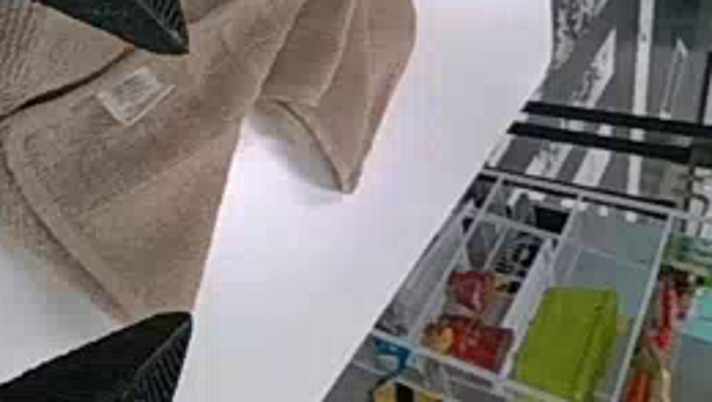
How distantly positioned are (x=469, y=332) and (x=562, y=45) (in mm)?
2278

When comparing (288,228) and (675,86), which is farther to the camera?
(675,86)

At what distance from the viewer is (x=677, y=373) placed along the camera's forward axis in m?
2.061

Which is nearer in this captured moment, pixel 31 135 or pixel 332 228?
pixel 31 135

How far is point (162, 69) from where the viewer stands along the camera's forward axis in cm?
30.2

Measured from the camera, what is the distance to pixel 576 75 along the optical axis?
3.702 m

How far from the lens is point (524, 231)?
2.116 metres

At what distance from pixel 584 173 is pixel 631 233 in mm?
2210

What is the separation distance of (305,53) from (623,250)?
192.4cm

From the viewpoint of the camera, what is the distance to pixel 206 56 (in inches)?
12.72

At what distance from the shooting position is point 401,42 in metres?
0.459

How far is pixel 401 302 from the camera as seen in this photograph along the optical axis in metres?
1.939

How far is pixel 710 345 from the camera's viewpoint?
2.105m

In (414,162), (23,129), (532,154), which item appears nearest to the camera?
(23,129)

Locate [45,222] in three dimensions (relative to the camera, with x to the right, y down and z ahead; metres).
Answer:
(-0.139, 0.010, 0.283)

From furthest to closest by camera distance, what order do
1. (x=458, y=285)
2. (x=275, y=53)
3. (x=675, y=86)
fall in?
1. (x=675, y=86)
2. (x=458, y=285)
3. (x=275, y=53)

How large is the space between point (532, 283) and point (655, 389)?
770 mm

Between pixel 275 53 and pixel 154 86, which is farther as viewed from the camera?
pixel 275 53

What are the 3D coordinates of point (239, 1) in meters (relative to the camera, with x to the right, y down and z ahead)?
(-0.059, -0.103, 0.310)

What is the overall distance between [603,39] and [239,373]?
4289 mm

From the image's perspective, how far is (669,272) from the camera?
1619mm

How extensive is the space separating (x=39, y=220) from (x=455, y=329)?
1.512 metres

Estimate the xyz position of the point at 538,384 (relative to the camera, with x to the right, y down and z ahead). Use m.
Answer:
(0.462, 0.464, 1.475)
